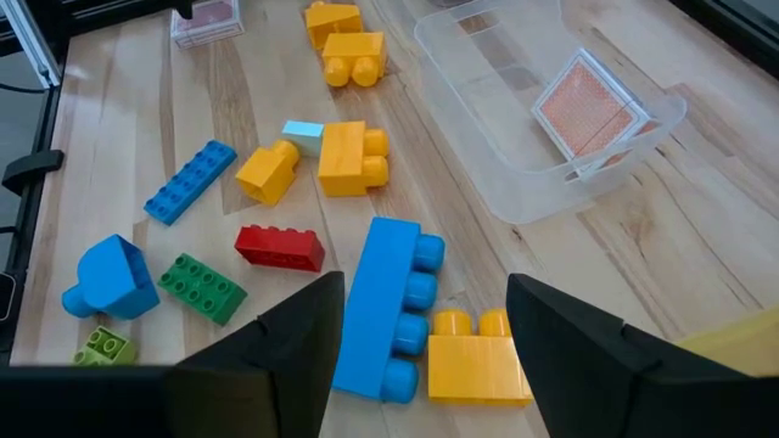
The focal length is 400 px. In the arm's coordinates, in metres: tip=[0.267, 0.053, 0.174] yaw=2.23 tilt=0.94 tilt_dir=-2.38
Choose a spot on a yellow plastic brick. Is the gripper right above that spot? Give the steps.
Yellow plastic brick: pixel (475, 370)
Going straight down, the gripper lands at: (440, 391)
Error right in the image ≈ 0.023 m
Error up in the image ≈ 0.011 m
Image right, in the arm's axes = (cos(yaw), sin(yaw)) = (cos(2.23), sin(2.23)) = (-0.612, 0.790)
Image up, in the arm's axes = (-sin(yaw), cos(yaw)) = (-0.790, -0.612)
Move = error right × image right + error up × image up = 0.023 × (-0.612, 0.790) + 0.011 × (-0.790, -0.612) = (-0.023, 0.011) m
New position = tip + move = (0.267, 0.053) + (-0.023, 0.011) = (0.244, 0.064) m
Distance to move = √((-0.023)² + 0.011²) = 0.025 m
Lined up (within 0.02 m)? 0.025 ≥ 0.02, so no
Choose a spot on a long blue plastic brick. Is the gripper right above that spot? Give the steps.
Long blue plastic brick: pixel (190, 181)
Going straight down, the gripper lands at: (440, 391)
Error right in the image ≈ -0.227 m
Error up in the image ≈ 0.191 m
Image right, in the arm's axes = (cos(yaw), sin(yaw)) = (cos(2.23), sin(2.23)) = (-0.612, 0.790)
Image up, in the arm's axes = (-sin(yaw), cos(yaw)) = (-0.790, -0.612)
Move = error right × image right + error up × image up = -0.227 × (-0.612, 0.790) + 0.191 × (-0.790, -0.612) = (-0.012, -0.296) m
New position = tip + move = (0.267, 0.053) + (-0.012, -0.296) = (0.255, -0.243) m
Distance to move = √((-0.012)² + (-0.296)²) = 0.296 m
Lined up (within 0.02 m)? 0.296 ≥ 0.02, so no
